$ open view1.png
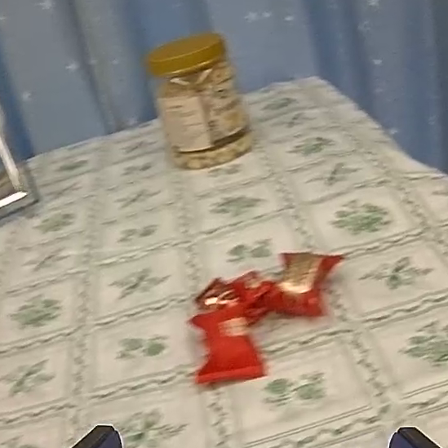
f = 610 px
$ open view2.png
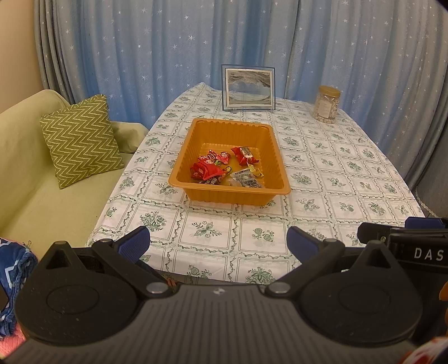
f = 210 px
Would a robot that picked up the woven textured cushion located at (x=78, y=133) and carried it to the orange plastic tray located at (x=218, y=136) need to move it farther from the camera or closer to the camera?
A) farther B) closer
B)
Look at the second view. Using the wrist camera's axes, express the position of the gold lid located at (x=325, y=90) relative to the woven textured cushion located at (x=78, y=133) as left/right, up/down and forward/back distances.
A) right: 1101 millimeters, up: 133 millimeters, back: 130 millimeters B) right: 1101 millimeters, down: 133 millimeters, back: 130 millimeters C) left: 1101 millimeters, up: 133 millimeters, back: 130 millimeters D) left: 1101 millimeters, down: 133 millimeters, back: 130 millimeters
A)
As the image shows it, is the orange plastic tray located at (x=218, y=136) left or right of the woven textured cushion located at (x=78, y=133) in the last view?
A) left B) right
B)
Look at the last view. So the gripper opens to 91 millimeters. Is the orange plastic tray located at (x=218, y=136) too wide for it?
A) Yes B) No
A)
